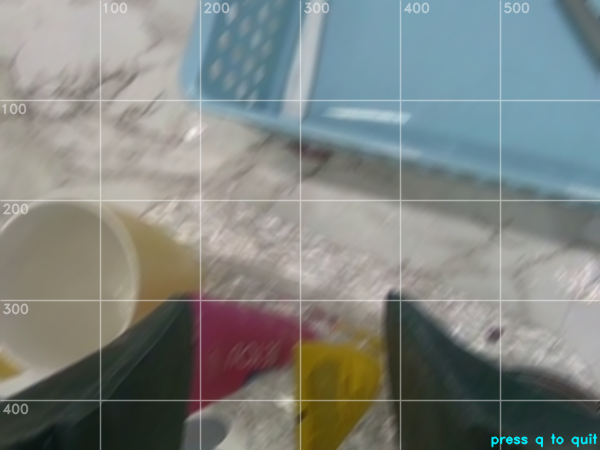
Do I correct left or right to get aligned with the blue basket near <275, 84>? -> Left
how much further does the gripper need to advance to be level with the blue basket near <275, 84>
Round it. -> 22 centimeters
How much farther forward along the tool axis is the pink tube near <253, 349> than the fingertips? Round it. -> 5 centimeters
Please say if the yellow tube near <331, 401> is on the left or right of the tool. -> Right
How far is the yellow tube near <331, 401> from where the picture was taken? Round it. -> 22 centimeters
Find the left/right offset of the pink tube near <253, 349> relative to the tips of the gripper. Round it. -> Left by 2 centimeters
